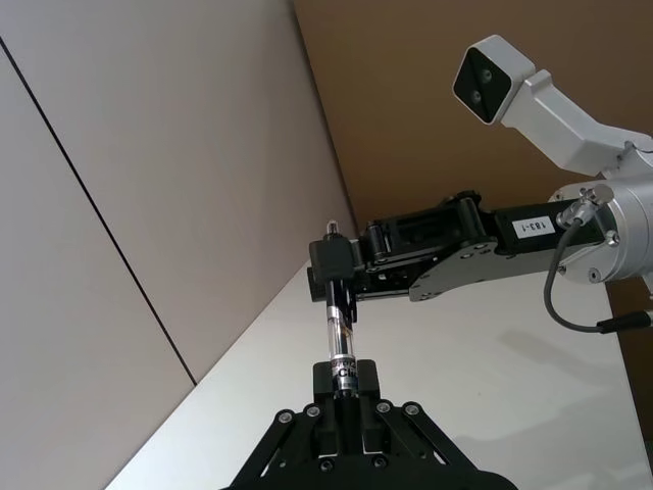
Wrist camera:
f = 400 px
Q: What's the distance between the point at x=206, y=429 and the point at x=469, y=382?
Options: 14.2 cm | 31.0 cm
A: 31.0 cm
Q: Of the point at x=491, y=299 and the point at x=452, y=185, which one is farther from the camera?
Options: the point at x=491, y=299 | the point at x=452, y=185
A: the point at x=452, y=185
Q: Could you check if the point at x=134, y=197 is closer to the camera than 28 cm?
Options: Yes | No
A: No
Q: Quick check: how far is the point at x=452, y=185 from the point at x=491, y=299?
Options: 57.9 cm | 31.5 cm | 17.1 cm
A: 31.5 cm
